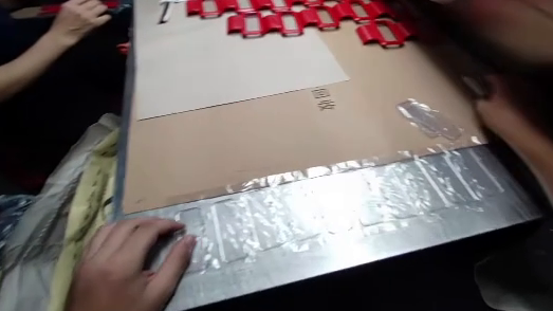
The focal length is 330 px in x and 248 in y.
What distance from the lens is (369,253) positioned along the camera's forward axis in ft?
1.238

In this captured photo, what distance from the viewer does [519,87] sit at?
0.418 m

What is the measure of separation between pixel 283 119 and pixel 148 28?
1.261 feet

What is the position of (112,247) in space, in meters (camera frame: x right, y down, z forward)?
(-0.141, 0.101, 0.347)

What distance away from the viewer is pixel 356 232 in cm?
38.5

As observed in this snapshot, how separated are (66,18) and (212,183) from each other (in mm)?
517

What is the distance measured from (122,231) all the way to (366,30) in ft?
1.712

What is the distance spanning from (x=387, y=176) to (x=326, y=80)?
215 mm

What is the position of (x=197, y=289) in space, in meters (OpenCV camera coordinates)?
(-0.072, 0.165, 0.384)

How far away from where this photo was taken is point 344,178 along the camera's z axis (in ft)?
1.375

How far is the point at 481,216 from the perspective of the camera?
37.7 cm

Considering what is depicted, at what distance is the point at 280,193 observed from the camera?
1.378 ft

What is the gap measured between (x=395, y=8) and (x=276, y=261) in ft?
1.955

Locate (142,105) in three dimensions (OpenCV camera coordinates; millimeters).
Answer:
(-196, -101, 513)

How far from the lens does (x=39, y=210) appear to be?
1.695ft

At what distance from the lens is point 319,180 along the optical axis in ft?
1.385

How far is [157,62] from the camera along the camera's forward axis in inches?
22.09
